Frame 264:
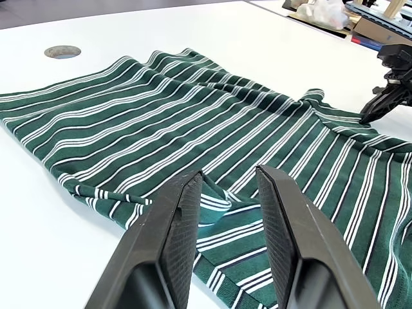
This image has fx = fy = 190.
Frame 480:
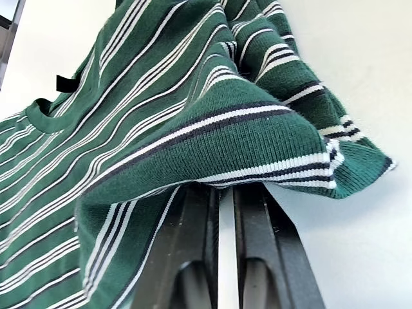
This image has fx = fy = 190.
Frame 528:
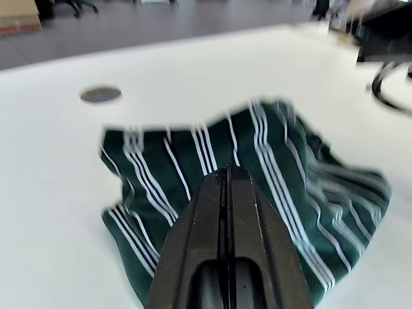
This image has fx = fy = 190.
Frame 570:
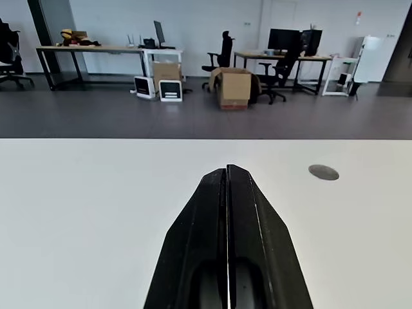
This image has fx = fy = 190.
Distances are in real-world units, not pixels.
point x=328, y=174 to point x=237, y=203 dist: 377 mm
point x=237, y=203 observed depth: 67 mm
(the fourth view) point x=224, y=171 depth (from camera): 94 mm
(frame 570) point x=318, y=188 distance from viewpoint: 343 mm
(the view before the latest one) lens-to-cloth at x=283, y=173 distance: 139 mm
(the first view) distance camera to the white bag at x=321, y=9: 704 mm
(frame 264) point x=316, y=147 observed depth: 294 mm
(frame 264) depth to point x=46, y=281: 146 mm
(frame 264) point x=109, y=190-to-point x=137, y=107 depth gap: 101 mm
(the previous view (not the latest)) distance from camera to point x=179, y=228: 61 mm
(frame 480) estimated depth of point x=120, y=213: 87 mm
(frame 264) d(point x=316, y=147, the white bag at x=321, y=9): 718 mm
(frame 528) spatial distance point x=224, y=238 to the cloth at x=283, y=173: 93 mm
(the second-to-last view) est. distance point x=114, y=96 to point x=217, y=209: 354 mm
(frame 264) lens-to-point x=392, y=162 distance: 291 mm
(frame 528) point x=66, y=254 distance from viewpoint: 169 mm
